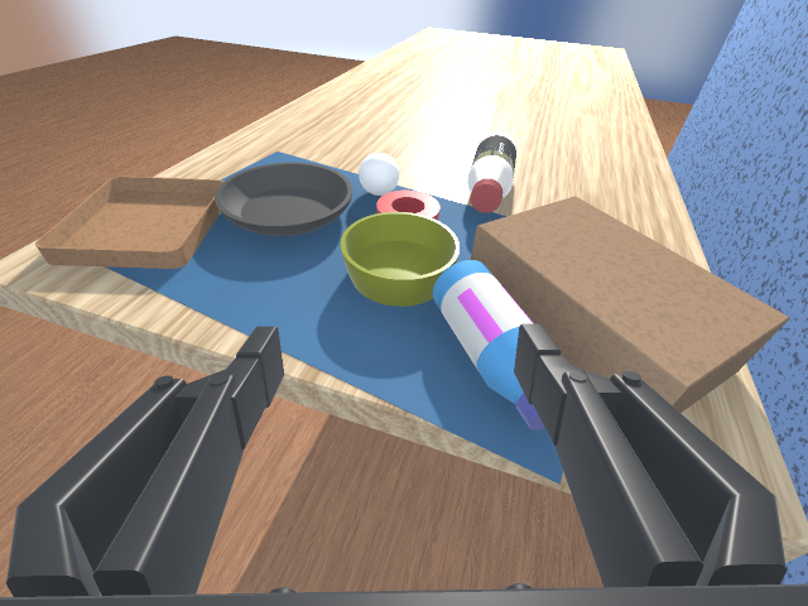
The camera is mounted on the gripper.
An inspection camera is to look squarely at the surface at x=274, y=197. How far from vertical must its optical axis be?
0 degrees
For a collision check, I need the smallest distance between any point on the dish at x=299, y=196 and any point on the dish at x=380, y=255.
33 millimetres
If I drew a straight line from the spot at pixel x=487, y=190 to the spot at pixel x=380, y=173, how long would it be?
107 millimetres
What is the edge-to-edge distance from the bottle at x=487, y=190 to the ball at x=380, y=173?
71 millimetres
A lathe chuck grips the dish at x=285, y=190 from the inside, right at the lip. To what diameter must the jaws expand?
117 millimetres
